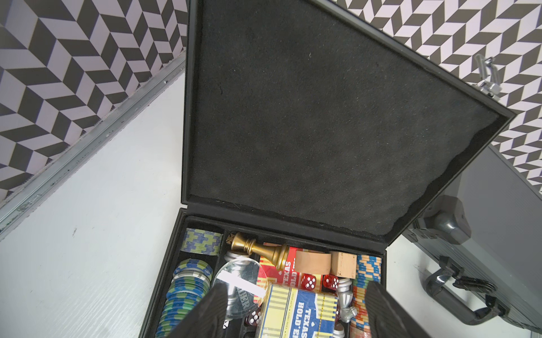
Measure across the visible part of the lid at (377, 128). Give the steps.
Real span ≈ 30.7 cm
Opposite edges: (185, 115), (495, 136)
Apparent span = √((495 - 185)² + (136 - 115)²) = 311 px
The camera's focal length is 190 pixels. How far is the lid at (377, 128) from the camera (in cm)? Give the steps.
Depth = focal length · real span / apparent span = 190 · 30.7 / 311 = 18.8 cm
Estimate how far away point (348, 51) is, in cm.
15.1
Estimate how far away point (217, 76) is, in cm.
15.7
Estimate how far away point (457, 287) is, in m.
0.336
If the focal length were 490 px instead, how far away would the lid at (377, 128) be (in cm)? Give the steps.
Depth = focal length · real span / apparent span = 490 · 30.7 / 311 = 48.4 cm
